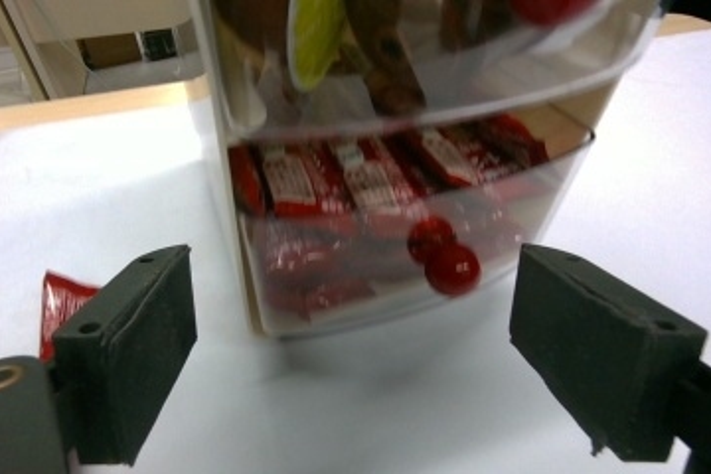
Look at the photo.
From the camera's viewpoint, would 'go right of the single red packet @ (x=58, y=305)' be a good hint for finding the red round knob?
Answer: yes
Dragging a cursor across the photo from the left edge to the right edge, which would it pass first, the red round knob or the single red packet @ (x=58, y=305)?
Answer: the single red packet
